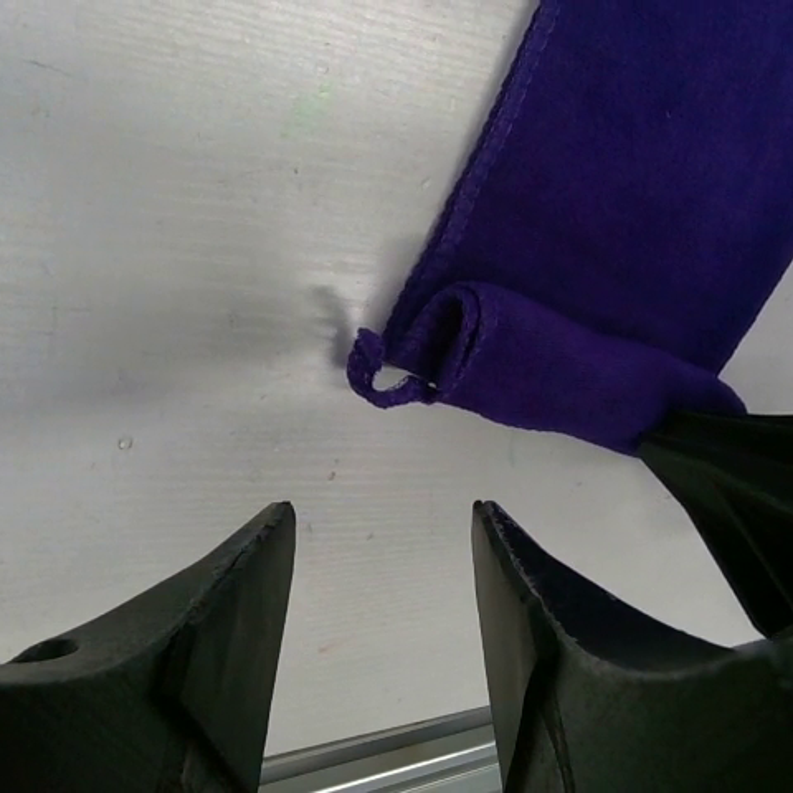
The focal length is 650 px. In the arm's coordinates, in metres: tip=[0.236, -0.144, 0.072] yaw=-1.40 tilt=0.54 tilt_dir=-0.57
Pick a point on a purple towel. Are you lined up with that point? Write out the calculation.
Purple towel: pixel (664, 149)
Where the gripper would land: (315, 396)
Gap right in the image ≈ 0.119 m
Gap up in the image ≈ 0.071 m
Image right, in the arm's axes = (cos(yaw), sin(yaw)) = (cos(-1.40), sin(-1.40)) = (0.170, -0.985)
Image up, in the arm's axes = (-sin(yaw), cos(yaw)) = (0.985, 0.170)
Move = gap right × image right + gap up × image up = 0.119 × (0.170, -0.985) + 0.071 × (0.985, 0.170) = (0.090, -0.105) m
Target = tip + move = (0.236, -0.144) + (0.090, -0.105) = (0.326, -0.249) m
Distance to move = √(0.090² + (-0.105)²) = 0.138 m
Lined up (within 0.02 m)? 0.138 ≥ 0.02, so no
